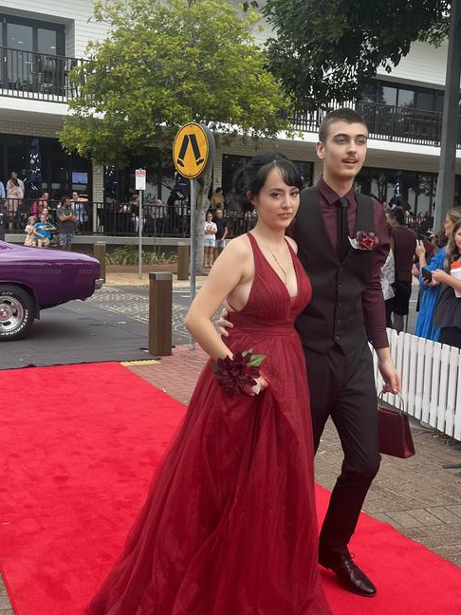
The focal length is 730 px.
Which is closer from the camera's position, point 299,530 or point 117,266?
point 299,530

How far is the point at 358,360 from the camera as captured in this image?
310 cm

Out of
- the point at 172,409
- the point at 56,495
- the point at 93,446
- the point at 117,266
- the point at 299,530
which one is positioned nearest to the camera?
the point at 299,530

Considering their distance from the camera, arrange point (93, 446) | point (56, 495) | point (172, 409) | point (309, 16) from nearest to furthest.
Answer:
point (56, 495), point (93, 446), point (172, 409), point (309, 16)

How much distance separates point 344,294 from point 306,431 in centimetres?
62

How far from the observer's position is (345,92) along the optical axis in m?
10.1

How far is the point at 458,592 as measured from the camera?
3264 mm

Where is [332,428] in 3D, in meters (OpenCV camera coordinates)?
(0.85, 1.01, 6.02)

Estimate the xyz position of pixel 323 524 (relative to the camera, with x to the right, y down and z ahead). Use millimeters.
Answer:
(427, 991, 3293)

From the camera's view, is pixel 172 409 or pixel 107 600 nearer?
pixel 107 600

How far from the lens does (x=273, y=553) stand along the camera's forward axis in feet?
8.90

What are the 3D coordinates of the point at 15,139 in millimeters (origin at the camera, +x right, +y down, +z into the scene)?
(-6630, -5169, 22766)

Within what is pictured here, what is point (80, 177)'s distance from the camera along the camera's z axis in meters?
24.1

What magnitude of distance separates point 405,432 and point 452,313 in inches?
111

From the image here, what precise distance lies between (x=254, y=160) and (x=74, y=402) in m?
4.20

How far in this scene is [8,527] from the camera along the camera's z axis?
3930mm

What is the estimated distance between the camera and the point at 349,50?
30.2 ft

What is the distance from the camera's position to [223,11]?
59.7 feet

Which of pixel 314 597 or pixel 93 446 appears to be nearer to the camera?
pixel 314 597

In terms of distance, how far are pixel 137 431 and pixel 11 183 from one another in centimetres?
1686

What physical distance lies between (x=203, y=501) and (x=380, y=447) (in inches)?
38.0

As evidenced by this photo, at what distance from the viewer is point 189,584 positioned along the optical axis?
269 centimetres

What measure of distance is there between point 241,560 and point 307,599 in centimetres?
35
